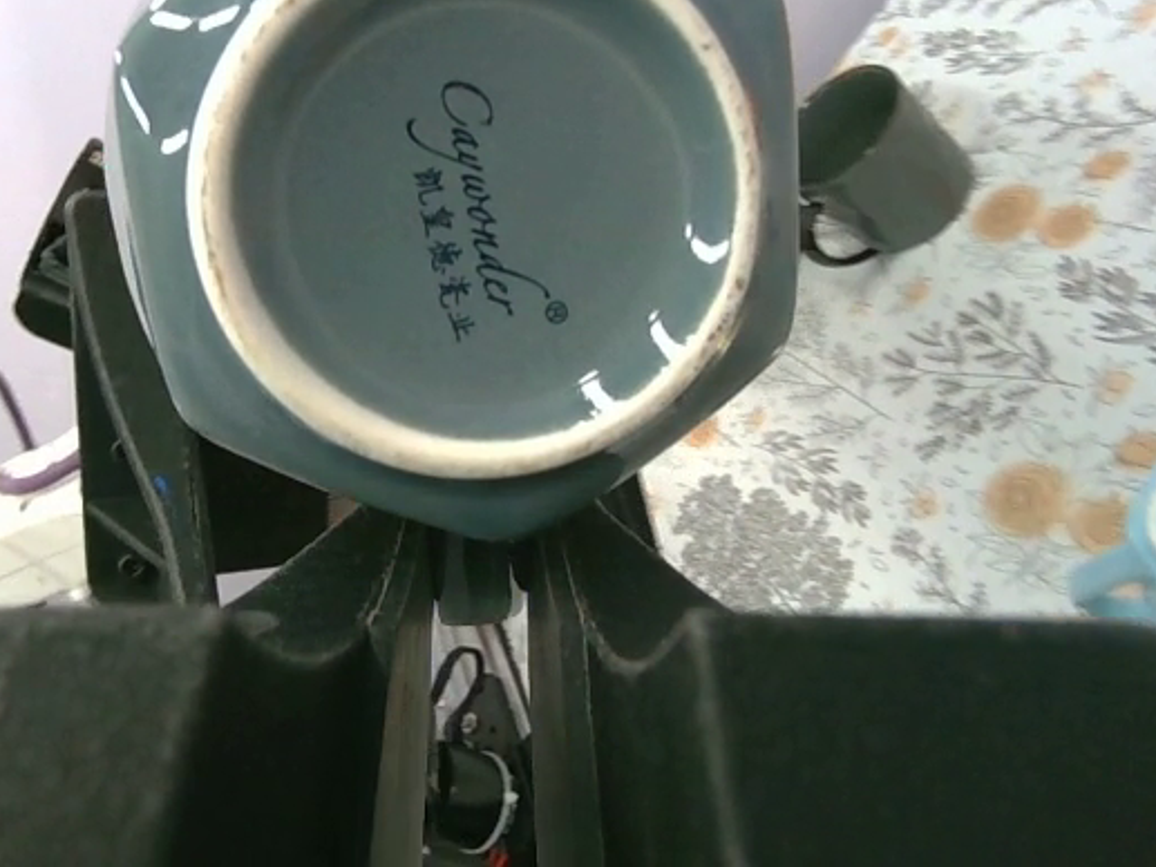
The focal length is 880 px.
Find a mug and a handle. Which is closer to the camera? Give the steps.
Mug: pixel (452, 146), depth ≈ 7.2 cm
Handle: pixel (1116, 566), depth ≈ 31.0 cm
Comparison: 7.2 < 31.0
Closer to the camera: mug
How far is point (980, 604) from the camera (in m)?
0.42
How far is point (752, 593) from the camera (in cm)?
53.5
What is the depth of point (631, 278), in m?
0.08
